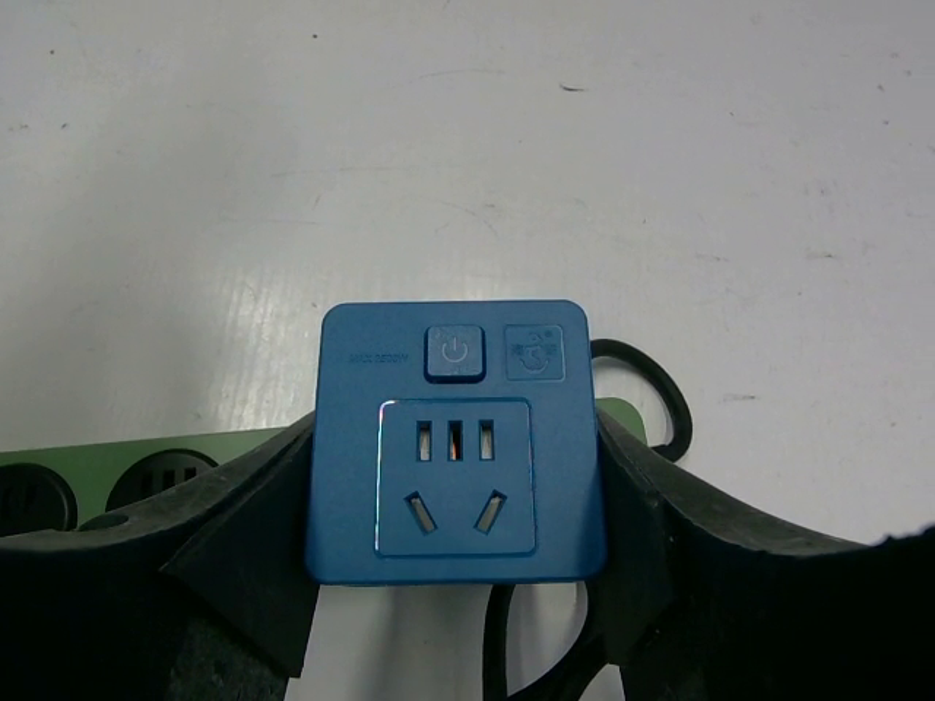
If the plug were nudged slightly rightward in the image, would it get farther sideways from the green power strip?
[A] no [B] yes
=> [B] yes
Which side of the plug, right or left, should a spoon go if it must sit between the plug and the green power strip in the picture?
[A] left [B] right
=> [A] left
Does `assert z(the plug) <= z(the green power strip)` pass, with z the distance along the camera's optical axis?
[A] no [B] yes
=> [B] yes
